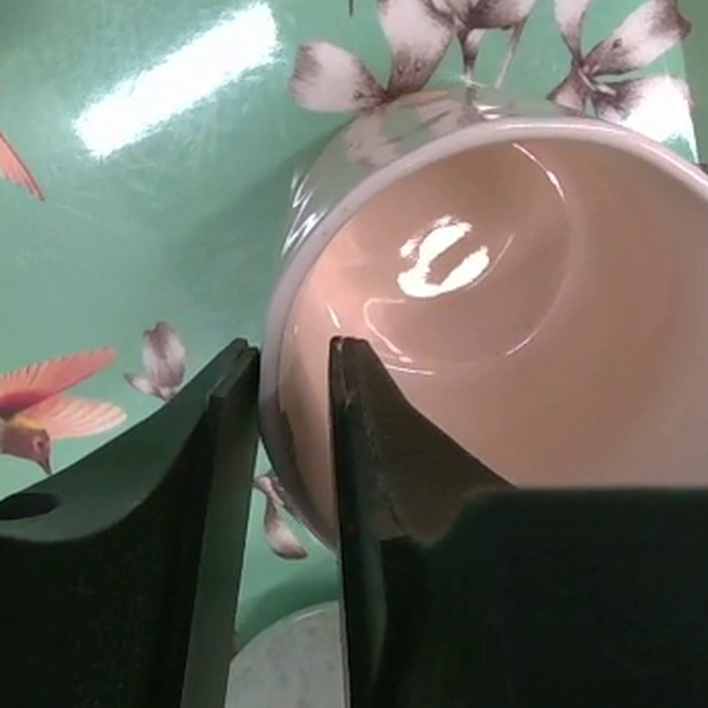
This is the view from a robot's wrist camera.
### I'd like the distance from the camera to the mint-green tray at (136, 62). Tell me briefly.
The mint-green tray at (136, 62) sits 20.1 cm from the camera.

### Compared with the jaws, is the mint-green tray at (136, 62) on the left or the right? Tell me briefly.
To grasp the mint-green tray at (136, 62), the jaws have to slide left.

